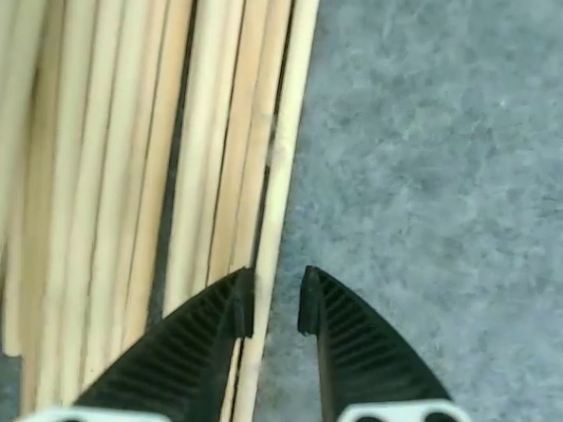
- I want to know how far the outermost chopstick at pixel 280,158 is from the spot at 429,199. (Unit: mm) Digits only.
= 48
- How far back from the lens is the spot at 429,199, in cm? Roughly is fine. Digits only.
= 13
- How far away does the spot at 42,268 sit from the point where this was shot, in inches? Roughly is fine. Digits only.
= 5
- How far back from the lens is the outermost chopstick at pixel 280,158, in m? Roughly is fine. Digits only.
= 0.12
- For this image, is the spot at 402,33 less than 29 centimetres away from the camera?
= yes
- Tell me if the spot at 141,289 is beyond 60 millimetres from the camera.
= yes
